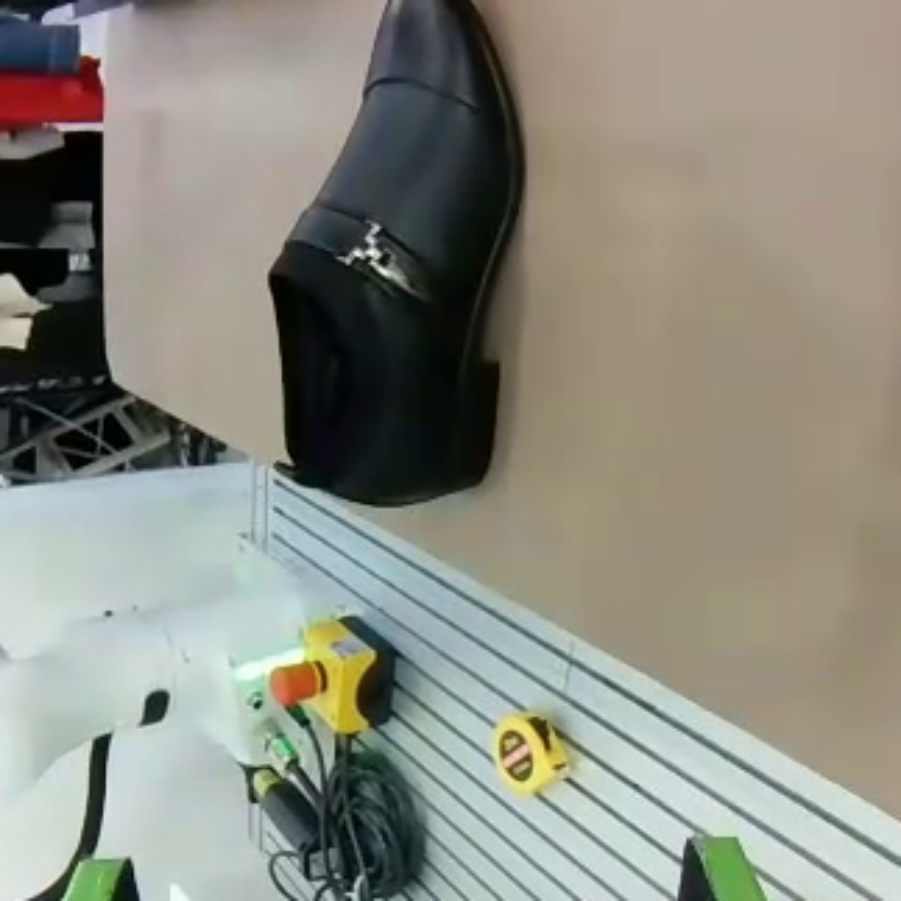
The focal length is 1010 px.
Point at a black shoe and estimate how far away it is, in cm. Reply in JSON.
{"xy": [383, 274], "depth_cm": 45.2}
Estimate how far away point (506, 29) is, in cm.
44.7
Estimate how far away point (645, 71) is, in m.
0.383
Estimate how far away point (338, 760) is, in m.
0.964
